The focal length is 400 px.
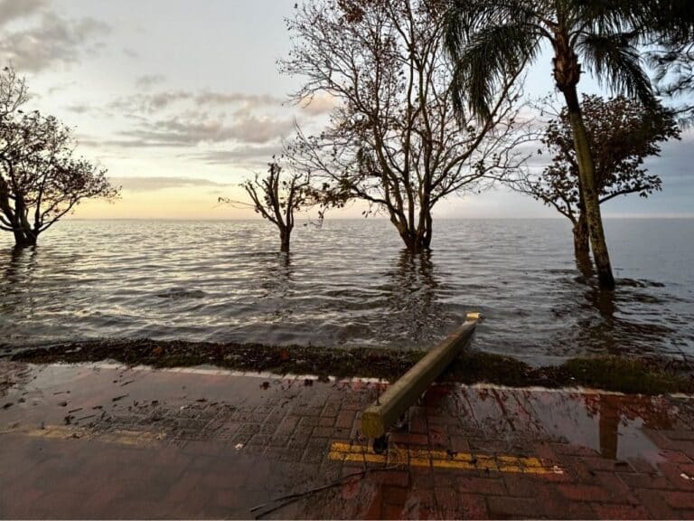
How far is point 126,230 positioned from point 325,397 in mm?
67060

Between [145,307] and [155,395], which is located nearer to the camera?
[155,395]

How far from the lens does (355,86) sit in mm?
19891

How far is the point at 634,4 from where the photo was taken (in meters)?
8.70

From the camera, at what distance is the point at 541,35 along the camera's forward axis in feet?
35.8

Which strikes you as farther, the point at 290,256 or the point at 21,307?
the point at 290,256

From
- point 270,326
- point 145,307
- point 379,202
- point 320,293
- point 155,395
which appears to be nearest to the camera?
point 155,395

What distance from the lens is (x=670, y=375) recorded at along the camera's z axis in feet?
16.5

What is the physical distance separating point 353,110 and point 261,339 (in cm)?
1596

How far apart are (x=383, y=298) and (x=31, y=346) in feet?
25.4

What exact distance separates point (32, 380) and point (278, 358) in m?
2.99

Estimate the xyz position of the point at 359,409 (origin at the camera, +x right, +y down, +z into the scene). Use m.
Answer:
(0.13, 1.54, 4.15)

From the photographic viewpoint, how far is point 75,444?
11.4 ft

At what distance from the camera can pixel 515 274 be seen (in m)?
15.5

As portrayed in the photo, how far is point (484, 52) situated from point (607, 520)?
1031cm

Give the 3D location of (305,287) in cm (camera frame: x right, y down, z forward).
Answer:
(-132, 85, 1283)

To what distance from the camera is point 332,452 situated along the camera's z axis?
3355 millimetres

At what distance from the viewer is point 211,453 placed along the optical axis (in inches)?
131

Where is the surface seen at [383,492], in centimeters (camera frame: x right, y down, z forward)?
(26, 167, 288)

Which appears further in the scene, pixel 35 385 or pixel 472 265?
pixel 472 265

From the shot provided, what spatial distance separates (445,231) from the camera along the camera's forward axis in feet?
183

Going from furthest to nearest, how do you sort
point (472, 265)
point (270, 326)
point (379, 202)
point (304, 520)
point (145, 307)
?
1. point (379, 202)
2. point (472, 265)
3. point (145, 307)
4. point (270, 326)
5. point (304, 520)

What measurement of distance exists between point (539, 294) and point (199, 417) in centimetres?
1055
